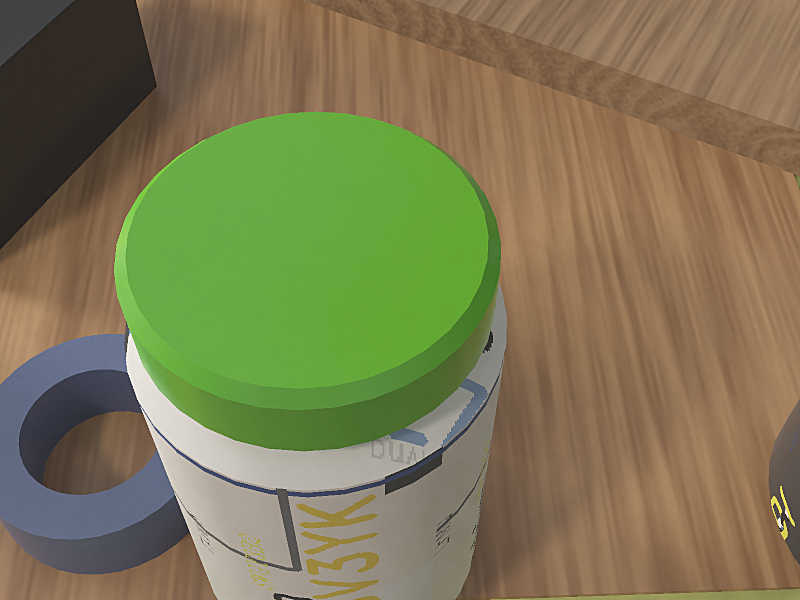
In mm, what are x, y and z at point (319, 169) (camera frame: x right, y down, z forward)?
(-12, -20, 151)

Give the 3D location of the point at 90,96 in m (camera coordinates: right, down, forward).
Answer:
(-0.090, -0.059, 0.290)

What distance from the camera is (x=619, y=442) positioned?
243 millimetres

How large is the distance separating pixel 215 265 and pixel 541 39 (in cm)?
19.9

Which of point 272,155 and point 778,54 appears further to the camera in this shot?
point 778,54

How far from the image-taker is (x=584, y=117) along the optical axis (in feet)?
1.024

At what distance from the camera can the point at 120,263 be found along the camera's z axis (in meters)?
0.141

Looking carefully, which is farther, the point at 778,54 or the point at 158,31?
the point at 158,31

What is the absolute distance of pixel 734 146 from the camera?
301 millimetres

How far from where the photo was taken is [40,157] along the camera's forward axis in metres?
0.280

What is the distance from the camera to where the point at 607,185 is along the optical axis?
29.4cm

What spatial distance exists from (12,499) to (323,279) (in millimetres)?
113

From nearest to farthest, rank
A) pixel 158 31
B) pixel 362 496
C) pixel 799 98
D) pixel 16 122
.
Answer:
1. pixel 362 496
2. pixel 16 122
3. pixel 799 98
4. pixel 158 31

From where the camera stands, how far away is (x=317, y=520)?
149mm

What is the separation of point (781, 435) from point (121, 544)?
150 millimetres

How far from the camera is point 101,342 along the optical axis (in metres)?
0.237

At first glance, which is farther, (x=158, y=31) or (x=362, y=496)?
(x=158, y=31)

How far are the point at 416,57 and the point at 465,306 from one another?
21.0 cm

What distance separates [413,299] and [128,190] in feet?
0.587

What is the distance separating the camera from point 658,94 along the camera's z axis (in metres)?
0.301

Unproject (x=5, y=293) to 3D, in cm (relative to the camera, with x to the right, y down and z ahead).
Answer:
(-10.7, -0.2, 27.0)

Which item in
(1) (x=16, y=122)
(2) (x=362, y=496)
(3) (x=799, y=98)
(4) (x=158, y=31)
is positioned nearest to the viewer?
(2) (x=362, y=496)

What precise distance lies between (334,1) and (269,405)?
241mm
